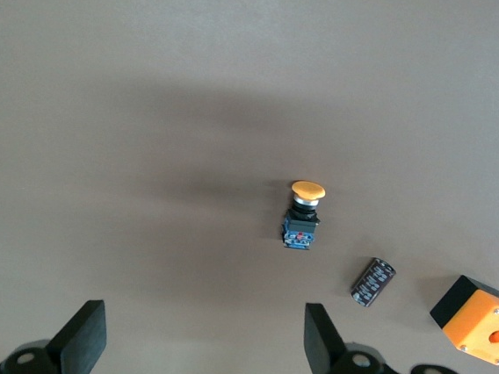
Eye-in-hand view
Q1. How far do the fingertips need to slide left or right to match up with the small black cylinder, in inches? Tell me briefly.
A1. I'd say 7.8 inches to the right.

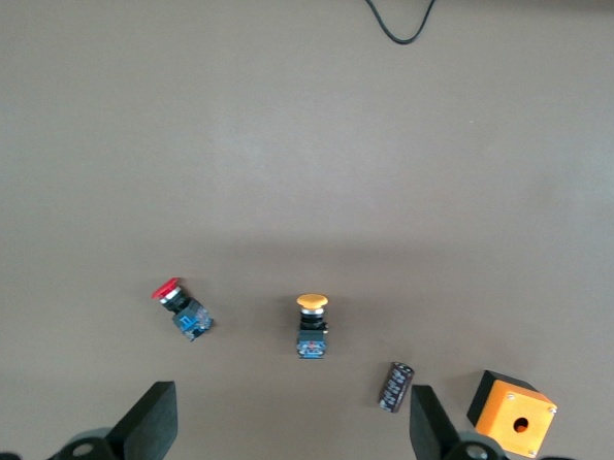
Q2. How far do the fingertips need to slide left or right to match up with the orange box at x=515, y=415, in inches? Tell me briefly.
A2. I'd say 10.1 inches to the right.

